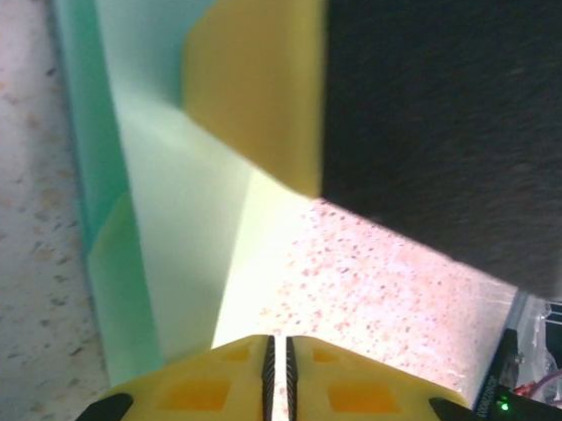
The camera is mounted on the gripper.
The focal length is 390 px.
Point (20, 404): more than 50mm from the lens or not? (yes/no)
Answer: Yes.
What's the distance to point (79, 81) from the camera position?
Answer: ~82mm.
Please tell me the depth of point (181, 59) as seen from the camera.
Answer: ~99mm.
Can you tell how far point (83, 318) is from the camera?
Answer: ~86mm.
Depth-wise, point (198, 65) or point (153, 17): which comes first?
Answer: Point (198, 65).
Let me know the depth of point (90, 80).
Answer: ~84mm.
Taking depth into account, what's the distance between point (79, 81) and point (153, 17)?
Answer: ~26mm.
